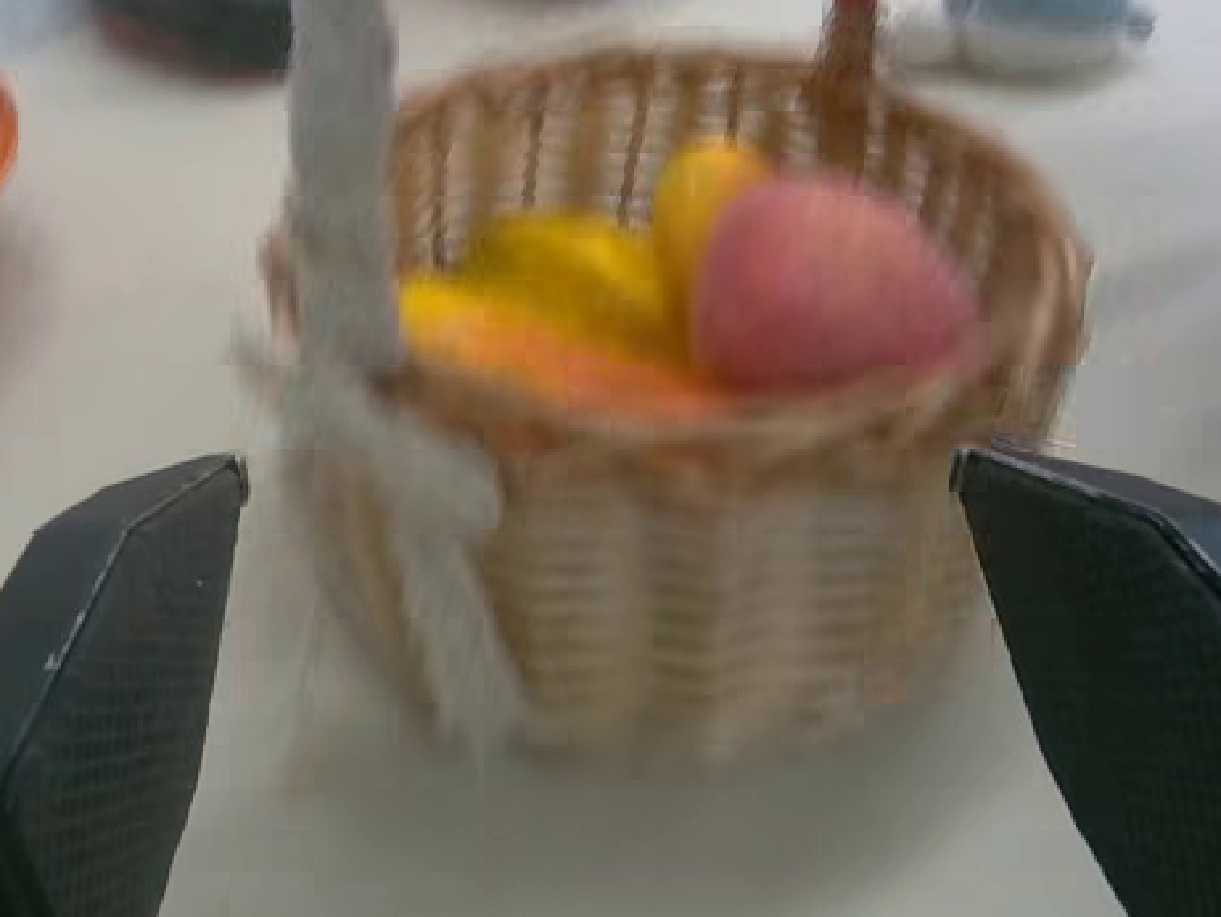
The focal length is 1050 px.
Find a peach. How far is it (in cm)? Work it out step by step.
Position in the image: (828, 289)
Edge pixels: (692, 306), (949, 256)
Size in pixels = √((949 - 692)² + (306 - 256)²) = 262 px
Actual size ≈ 5.7 cm
Depth = focal length × actual size / size in pixels = 1050 × 5.7 / 262 = 22.8 cm
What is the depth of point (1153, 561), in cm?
7.2
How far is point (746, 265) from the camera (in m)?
0.227
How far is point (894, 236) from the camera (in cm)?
22.5
